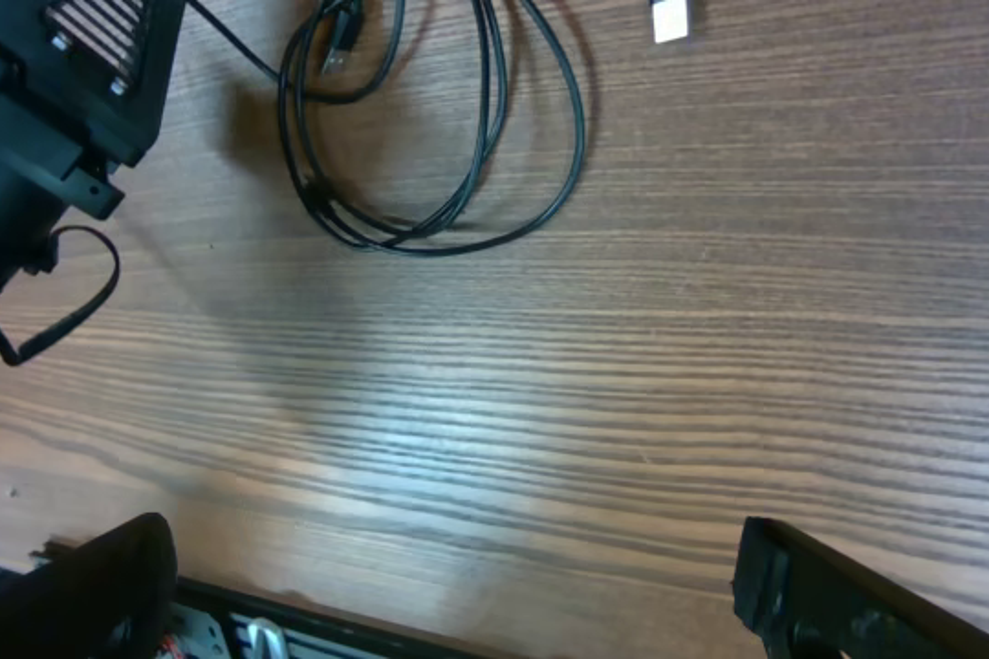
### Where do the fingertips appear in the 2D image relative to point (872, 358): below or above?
Below.

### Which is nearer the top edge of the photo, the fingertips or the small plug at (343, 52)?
The small plug at (343, 52).

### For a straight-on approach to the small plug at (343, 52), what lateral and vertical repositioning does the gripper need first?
Left: 56 mm, up: 74 mm.

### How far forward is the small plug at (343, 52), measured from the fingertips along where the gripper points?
Around 220 mm.

